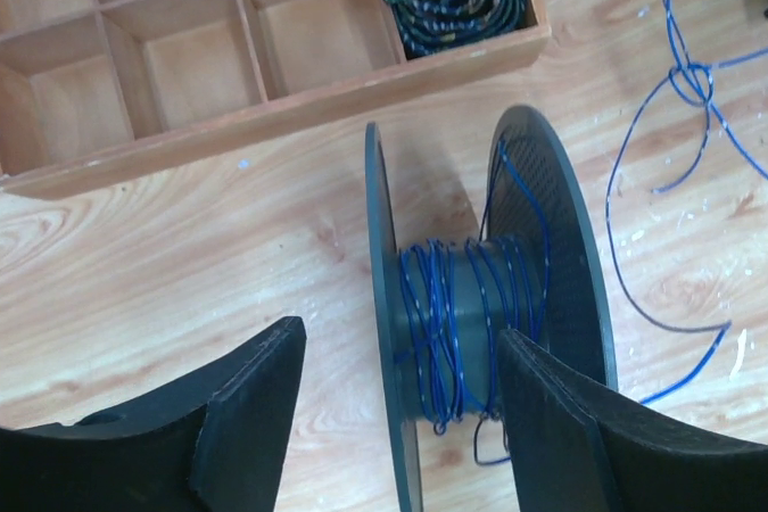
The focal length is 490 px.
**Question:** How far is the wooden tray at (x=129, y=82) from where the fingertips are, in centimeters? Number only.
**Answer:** 26.5

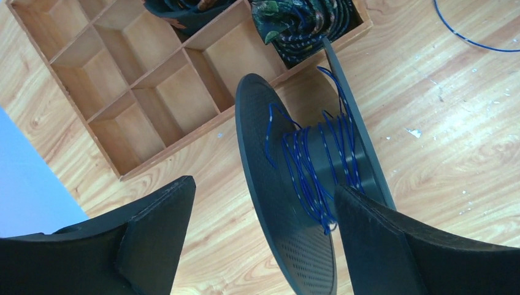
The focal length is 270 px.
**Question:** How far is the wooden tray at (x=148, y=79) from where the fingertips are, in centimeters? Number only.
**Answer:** 23.7

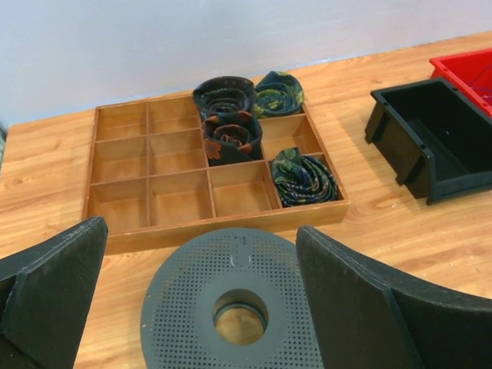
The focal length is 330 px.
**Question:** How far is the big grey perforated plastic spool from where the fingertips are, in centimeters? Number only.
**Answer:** 22.5

